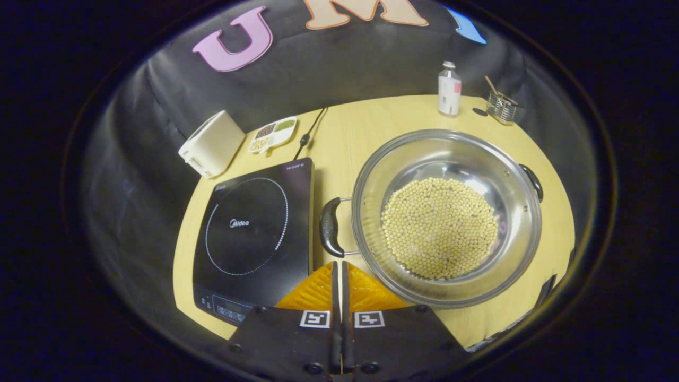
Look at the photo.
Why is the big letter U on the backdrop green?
It isn't green; it's pinkish purple.

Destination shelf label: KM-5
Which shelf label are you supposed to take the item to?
The item should go to the shelf labelled KM-5.

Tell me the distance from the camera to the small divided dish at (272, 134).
18.1 inches

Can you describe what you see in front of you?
I see a pale wooden table holding a black induction cooktop and a large metal pot with small round yellowish beans or beads in it. Behind them are a white toaster-like appliance, a small divided dish, a bottle and a small wire holder. Colourful letters hang on the dark backdrop, and my gripper fingers show at the bottom.

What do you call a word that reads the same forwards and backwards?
A palindrome.

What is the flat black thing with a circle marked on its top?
It is an induction cooktop.

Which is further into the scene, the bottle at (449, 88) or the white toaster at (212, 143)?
the white toaster

